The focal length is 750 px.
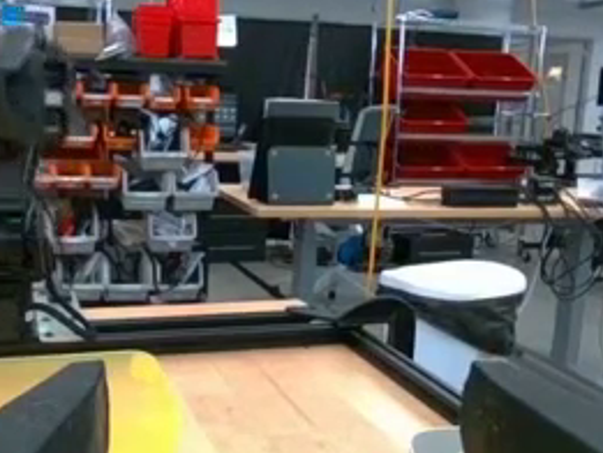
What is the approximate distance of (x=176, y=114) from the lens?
2.386 metres

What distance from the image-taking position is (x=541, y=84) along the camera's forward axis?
211.70 inches

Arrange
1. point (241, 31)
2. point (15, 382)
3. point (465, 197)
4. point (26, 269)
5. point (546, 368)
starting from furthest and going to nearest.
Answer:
point (241, 31) → point (546, 368) → point (465, 197) → point (26, 269) → point (15, 382)

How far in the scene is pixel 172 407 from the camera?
472 millimetres

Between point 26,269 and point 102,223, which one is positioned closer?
point 26,269

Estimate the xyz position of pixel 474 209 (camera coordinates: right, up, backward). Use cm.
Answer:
(57.2, 5.5, -263.3)

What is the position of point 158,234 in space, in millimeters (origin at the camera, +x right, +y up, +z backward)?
(-462, -27, -2350)

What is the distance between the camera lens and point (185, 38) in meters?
2.341

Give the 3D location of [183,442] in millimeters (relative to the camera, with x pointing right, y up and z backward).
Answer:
(-92, -167, -565)

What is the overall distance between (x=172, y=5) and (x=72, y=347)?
1858 millimetres

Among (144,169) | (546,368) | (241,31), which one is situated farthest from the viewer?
(241,31)

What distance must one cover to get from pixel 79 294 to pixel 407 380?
174.0 centimetres

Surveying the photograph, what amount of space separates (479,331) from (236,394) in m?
1.634

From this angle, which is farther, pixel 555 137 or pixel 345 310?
pixel 555 137

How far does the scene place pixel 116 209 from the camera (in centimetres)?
238.9

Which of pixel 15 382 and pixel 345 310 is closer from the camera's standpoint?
pixel 15 382

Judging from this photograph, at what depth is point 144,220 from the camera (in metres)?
2.367

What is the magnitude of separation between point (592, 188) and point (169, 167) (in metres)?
1.840

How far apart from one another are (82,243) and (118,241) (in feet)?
0.440

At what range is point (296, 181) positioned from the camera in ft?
8.082

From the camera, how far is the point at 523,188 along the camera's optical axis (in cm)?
283.5

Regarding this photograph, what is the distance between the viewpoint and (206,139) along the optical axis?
2.423 metres

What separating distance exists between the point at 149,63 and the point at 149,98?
0.107 meters
